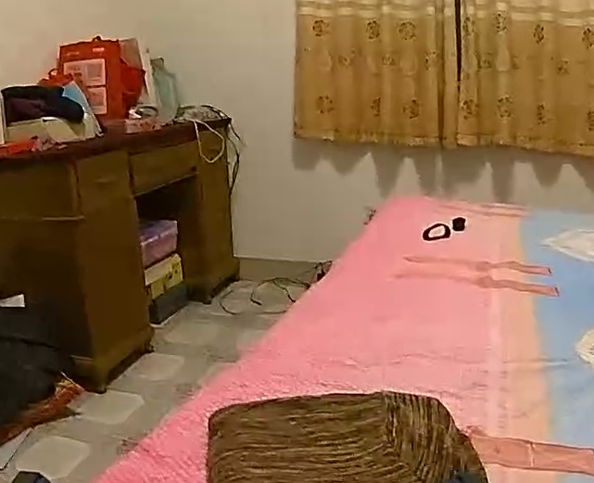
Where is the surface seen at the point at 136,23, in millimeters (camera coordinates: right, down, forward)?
(-740, -1072, 2538)

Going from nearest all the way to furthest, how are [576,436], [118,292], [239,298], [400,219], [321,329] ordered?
[576,436] → [321,329] → [400,219] → [118,292] → [239,298]

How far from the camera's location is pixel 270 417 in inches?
17.87

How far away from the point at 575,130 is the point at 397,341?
5.924 ft

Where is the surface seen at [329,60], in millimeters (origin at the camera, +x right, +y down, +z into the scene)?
(143, -752, 2287)

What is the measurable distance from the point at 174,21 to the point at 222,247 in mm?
1084

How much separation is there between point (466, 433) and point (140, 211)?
6.270 feet

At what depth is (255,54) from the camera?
242.4cm

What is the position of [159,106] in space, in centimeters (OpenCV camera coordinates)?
(-58.6, -60.4, 240.6)

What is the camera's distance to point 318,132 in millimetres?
2379

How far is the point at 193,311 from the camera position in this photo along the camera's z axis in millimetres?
2299

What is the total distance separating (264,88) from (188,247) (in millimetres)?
773

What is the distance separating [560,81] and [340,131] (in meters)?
0.932

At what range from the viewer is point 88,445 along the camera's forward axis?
1.383 m

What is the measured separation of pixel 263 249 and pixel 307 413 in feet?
7.262

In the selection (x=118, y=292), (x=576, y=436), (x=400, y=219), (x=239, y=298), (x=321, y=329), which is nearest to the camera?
(x=576, y=436)

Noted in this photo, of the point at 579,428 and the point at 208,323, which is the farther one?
the point at 208,323

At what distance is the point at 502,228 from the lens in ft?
4.018

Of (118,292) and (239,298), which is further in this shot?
(239,298)

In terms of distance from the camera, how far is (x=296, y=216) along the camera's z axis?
2.578 m

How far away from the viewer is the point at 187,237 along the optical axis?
233.4 centimetres

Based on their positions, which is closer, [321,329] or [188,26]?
[321,329]

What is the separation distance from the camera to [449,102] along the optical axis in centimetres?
216.2
